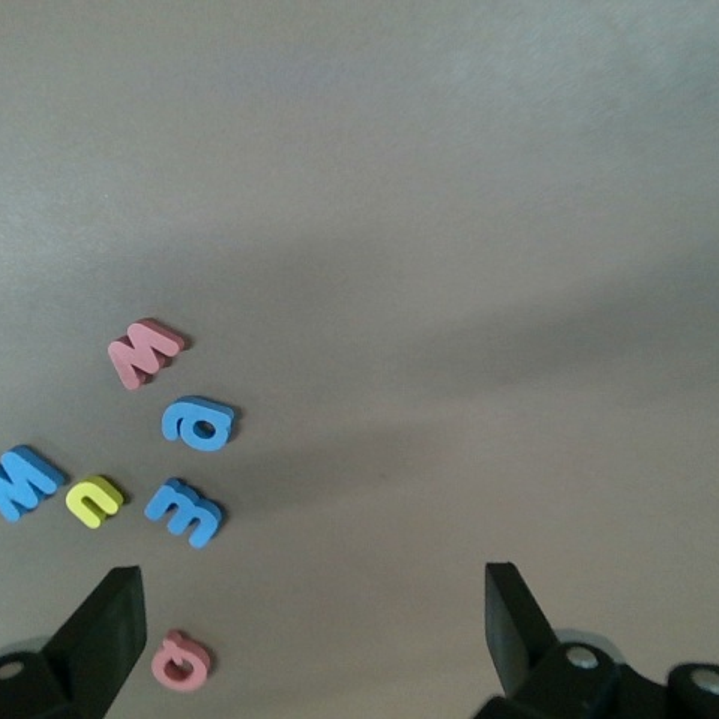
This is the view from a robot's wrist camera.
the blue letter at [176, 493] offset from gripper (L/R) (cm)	8 left
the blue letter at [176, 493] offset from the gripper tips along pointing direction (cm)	13
